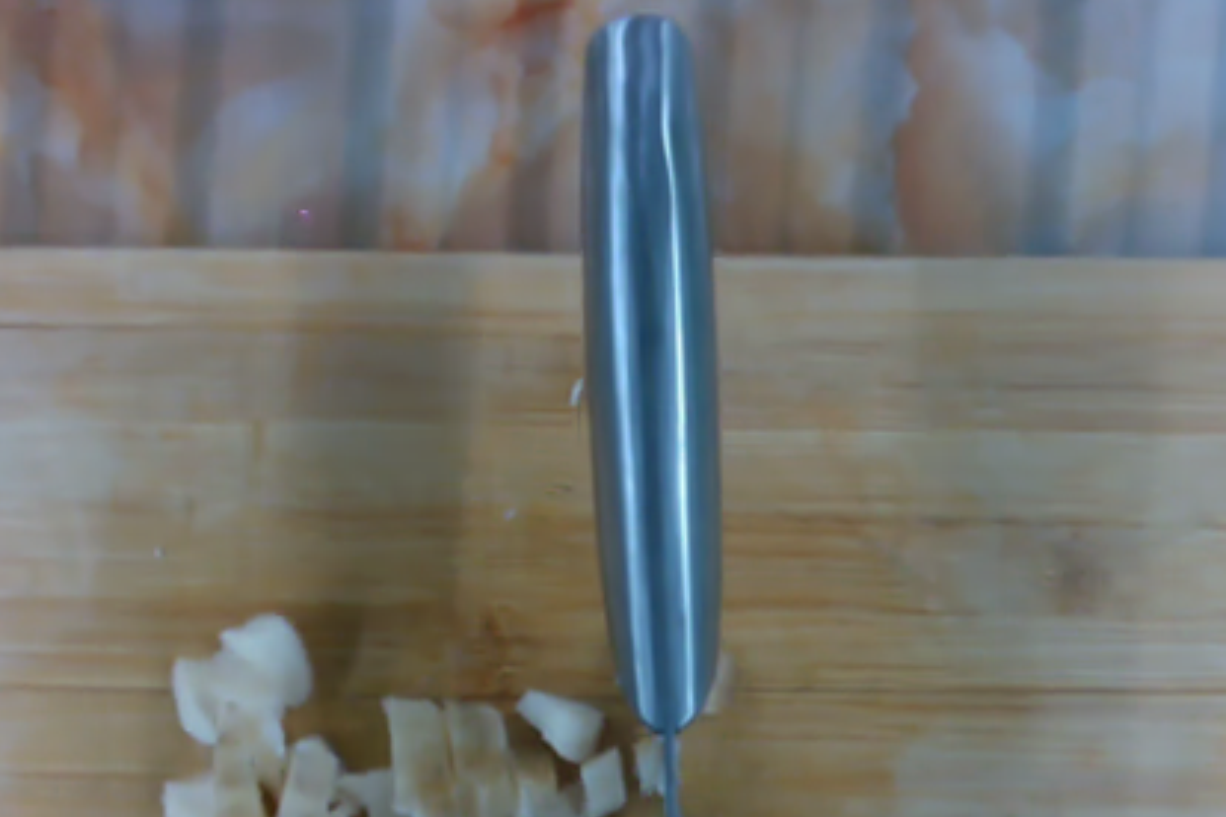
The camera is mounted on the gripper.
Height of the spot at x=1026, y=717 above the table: 1.6 centimeters
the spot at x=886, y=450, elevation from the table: 1.6 centimeters
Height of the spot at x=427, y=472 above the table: 1.7 centimeters
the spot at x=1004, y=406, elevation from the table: 1.6 centimeters
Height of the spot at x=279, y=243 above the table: 0.0 centimeters
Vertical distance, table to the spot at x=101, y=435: 1.7 centimeters
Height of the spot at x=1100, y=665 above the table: 1.6 centimeters
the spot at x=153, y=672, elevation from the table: 1.7 centimeters
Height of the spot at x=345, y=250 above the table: 0.0 centimeters
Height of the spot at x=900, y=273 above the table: 1.6 centimeters
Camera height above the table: 31.4 centimeters
